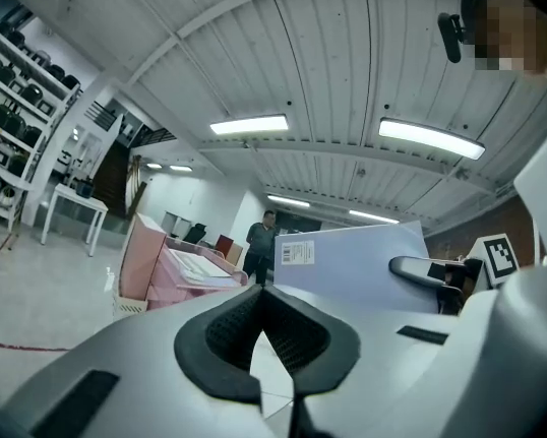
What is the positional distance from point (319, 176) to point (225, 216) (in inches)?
98.84

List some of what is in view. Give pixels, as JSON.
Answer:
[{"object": "organizer", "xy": [174, 269]}]

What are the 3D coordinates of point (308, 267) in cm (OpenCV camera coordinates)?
(6.1, 8.4, 25.7)

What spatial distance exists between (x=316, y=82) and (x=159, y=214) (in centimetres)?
551.5

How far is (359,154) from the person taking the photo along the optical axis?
1.984 metres

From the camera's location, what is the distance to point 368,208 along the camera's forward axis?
3637mm

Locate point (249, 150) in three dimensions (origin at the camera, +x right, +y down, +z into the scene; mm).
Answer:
(-449, -1312, 2755)

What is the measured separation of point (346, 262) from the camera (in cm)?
23.3

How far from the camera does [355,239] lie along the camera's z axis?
0.242m

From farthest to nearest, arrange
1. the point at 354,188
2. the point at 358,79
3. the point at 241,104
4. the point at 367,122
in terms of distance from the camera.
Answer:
the point at 354,188, the point at 241,104, the point at 367,122, the point at 358,79

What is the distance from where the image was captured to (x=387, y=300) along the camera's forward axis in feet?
0.579

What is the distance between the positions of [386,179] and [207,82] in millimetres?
3310

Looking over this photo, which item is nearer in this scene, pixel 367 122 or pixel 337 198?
pixel 367 122

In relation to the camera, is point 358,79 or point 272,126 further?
point 272,126

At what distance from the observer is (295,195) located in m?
4.298

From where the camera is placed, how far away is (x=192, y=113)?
2.260m

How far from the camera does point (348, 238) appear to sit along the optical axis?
0.818ft

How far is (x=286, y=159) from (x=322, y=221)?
2.620 metres
